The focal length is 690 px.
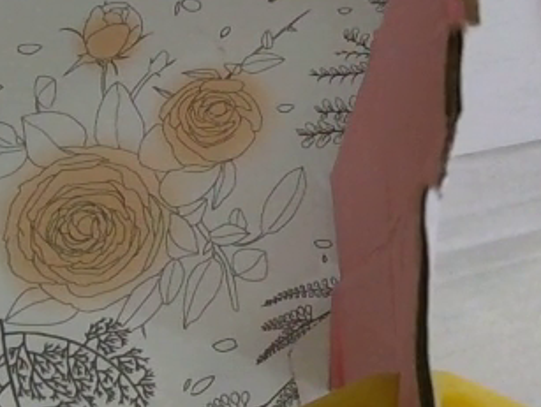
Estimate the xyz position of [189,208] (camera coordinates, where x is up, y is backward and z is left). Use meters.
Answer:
(-0.001, -0.183, 0.020)

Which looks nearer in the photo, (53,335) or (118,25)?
(53,335)

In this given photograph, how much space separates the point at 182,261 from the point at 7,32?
8.3 cm

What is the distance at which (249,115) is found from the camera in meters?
0.192

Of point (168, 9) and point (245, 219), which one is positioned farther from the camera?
point (168, 9)

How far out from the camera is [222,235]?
18.1 centimetres

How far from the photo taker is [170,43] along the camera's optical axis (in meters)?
0.200

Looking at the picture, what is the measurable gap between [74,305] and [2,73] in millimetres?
68

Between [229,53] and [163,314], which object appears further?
[229,53]

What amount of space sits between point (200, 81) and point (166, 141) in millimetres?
20

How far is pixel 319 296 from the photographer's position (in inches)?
6.88

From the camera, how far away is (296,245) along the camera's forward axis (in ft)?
0.589

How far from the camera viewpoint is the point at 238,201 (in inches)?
7.23

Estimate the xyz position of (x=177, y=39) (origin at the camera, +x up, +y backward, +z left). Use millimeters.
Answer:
(47, -200, 26)

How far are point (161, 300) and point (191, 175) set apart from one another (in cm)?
3.3

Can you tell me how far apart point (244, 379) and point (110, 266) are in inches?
1.70

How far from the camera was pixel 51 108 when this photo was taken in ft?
0.634

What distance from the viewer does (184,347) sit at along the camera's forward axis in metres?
0.172

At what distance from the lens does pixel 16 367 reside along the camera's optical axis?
17.1cm

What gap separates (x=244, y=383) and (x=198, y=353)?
0.013 m

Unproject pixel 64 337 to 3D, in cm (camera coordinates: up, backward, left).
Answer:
(-3.1, -17.3, 4.7)
